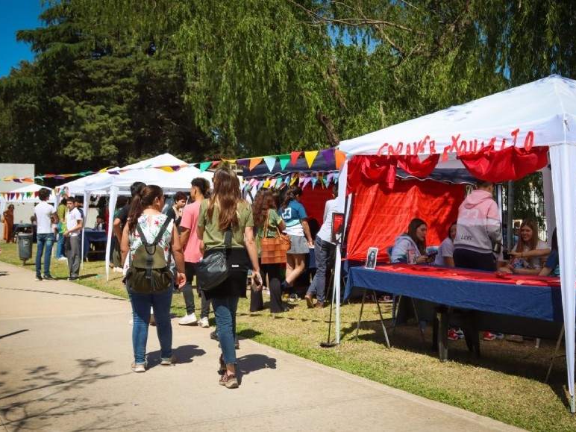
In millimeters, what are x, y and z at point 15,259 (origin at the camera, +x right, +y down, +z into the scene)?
(-9064, 1438, 22975)

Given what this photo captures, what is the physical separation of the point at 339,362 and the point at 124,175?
9.68 m

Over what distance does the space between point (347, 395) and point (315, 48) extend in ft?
38.4

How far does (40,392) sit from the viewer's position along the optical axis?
5.88 m

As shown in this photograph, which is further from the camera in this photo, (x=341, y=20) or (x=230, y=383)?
(x=341, y=20)

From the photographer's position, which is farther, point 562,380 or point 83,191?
point 83,191

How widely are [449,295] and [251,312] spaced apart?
4345mm

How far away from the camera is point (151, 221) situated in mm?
6620

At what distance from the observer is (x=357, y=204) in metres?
9.81

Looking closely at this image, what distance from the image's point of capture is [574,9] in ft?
29.7

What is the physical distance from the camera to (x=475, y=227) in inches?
311

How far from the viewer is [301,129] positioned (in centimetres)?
1720

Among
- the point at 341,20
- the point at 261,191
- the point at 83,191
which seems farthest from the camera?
the point at 83,191

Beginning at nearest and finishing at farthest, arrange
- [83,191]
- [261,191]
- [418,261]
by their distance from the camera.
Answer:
[418,261] < [261,191] < [83,191]

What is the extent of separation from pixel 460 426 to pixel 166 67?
3861 centimetres

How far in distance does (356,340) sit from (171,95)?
123 feet

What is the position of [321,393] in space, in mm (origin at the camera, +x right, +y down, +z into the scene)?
(288, 1509, 5875)

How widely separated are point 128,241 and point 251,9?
10.4 meters

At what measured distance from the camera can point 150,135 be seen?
44.3 m

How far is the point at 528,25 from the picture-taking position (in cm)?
946

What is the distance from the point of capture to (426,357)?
7.50 m

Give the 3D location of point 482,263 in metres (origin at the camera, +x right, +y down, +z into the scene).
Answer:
(2.27, 0.56, 8.07)

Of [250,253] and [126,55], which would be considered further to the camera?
[126,55]
